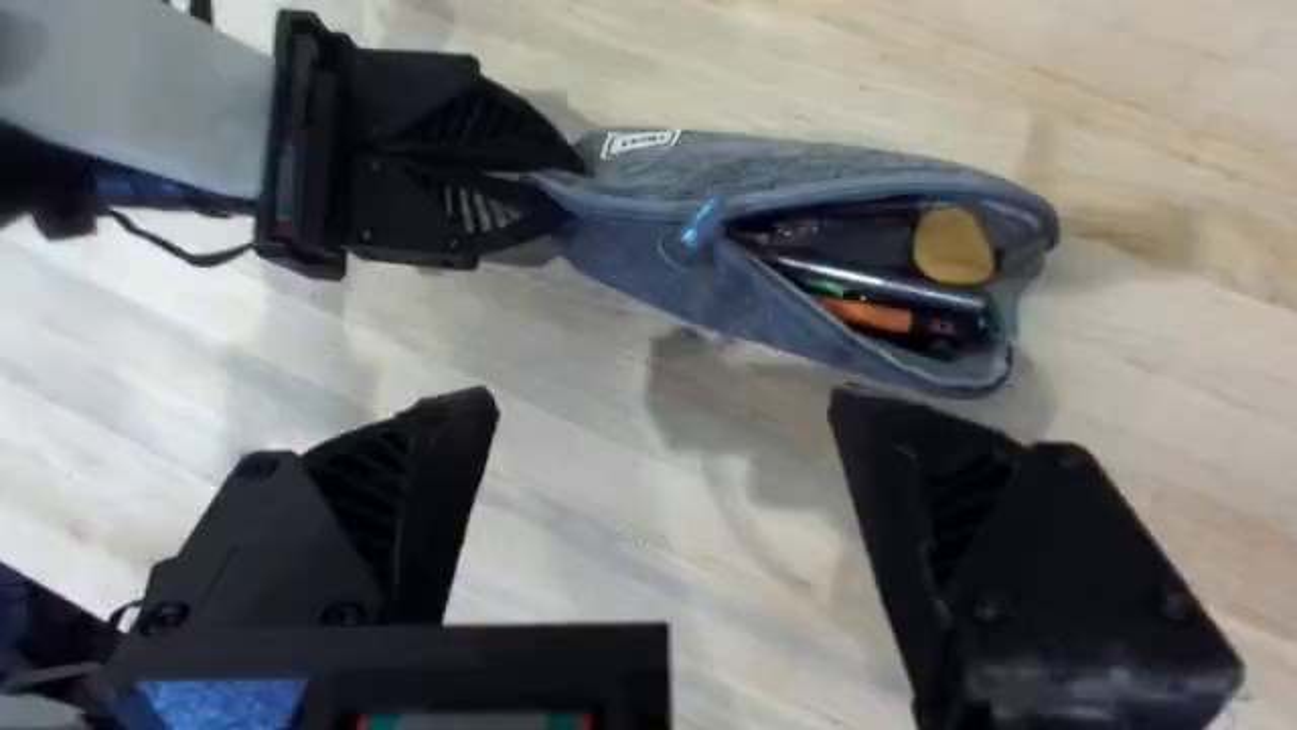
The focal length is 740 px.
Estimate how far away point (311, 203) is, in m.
0.29
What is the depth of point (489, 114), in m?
0.32
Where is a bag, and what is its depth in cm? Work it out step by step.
Location: (673, 189)
Edge pixels: (588, 171), (1016, 303)
Size in the image = sqrt((1016 - 588)^2 + (303 - 171)^2) = 448 px
True size ≈ 19.6 cm
Distance = focal length * true size / size in the image = 740 * 19.6 / 448 = 32.4 cm
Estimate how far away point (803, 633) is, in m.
0.39
